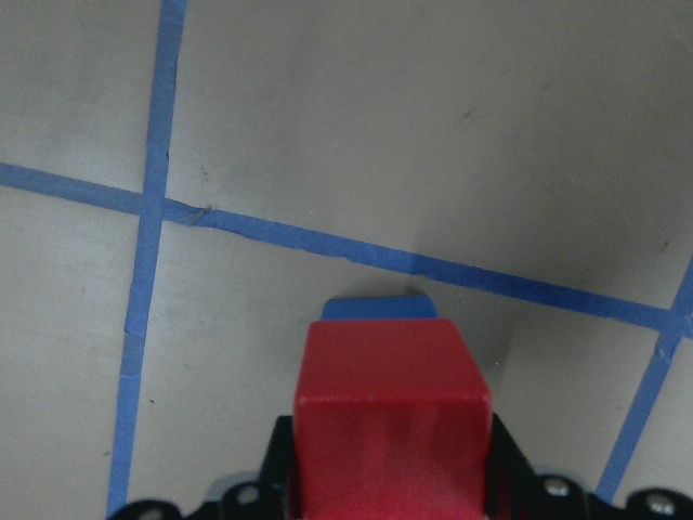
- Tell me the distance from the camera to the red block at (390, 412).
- About 0.131 meters
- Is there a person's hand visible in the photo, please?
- No, there isn't one.
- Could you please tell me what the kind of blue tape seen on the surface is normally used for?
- It is normally used for masking off areas or marking out lines on a surface.
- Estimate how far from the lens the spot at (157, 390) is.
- About 0.242 meters
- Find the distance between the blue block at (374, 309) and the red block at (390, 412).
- About 0.083 meters
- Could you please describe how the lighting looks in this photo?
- Rather dim, with soft shadows.
